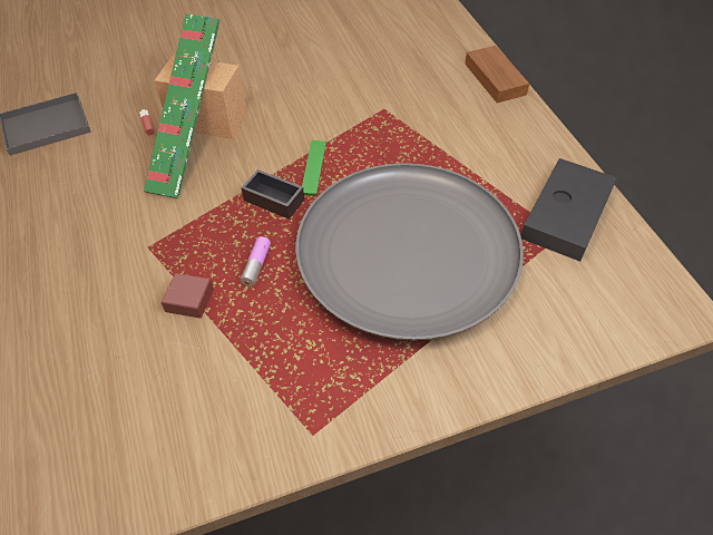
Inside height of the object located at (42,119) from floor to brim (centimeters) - 1.1 cm
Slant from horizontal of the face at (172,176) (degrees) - 33 deg
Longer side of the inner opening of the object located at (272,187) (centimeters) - 6.4 cm
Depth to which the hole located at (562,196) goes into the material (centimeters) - 0.5 cm
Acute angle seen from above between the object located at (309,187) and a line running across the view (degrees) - 85 deg
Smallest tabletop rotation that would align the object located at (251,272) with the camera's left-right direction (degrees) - 77 deg
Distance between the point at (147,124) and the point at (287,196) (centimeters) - 25.5 cm
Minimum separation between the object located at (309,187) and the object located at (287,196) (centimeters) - 0.6 cm
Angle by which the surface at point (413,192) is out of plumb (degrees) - 76 deg
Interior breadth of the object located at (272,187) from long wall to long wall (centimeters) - 3.2 cm
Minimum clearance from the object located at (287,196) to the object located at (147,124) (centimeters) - 19.2 cm
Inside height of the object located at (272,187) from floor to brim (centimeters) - 2.1 cm
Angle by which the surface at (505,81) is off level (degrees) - 0 deg
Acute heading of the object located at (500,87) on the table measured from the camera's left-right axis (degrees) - 69 deg
